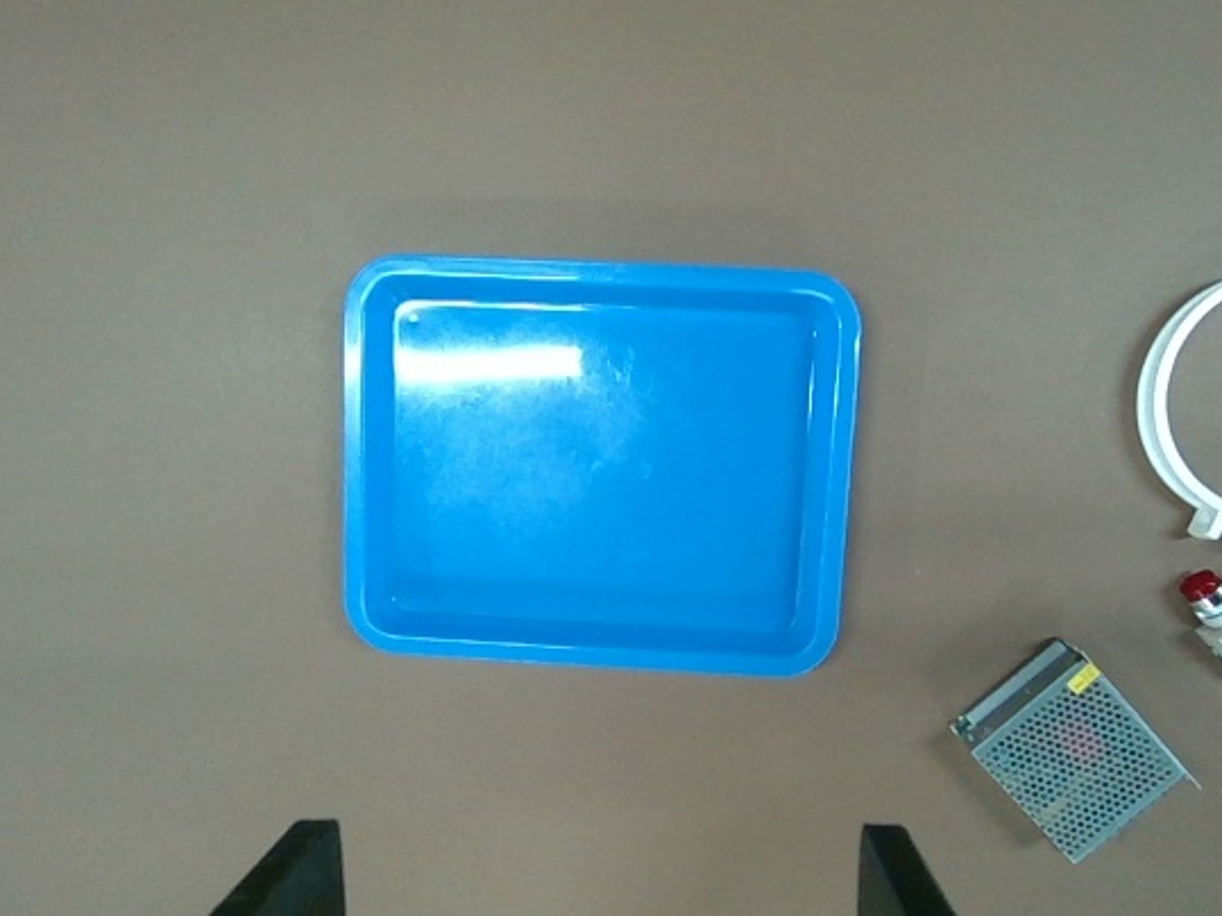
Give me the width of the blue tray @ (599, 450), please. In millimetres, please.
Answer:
about 332 millimetres
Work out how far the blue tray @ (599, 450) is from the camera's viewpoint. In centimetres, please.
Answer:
about 60.1 centimetres
